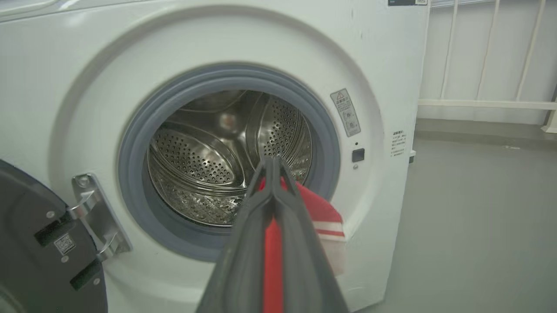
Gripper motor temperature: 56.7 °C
What's the extra depth of the bare steel drum @ 205,165 beyond pixel 399,139?
About 0.369 m.
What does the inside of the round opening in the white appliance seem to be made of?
Shiny perforated metal
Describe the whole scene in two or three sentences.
A white front-loading laundry machine stands with its round door swung open to the left. A dark gripper in the foreground is at a red and white piece of fabric near the opening. To the right are a plain grey floor and some white railings.
Check whether the distance from the camera to pixel 210,13 is below 0.2 m.
No.
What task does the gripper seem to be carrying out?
It seems to be loading or unloading laundry at a front-loading machine.
What's the straight distance from pixel 76,45 over to the bare steel drum @ 205,165?
About 0.542 m.
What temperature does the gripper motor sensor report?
56.7 °C
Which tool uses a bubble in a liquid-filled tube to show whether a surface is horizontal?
A spirit level
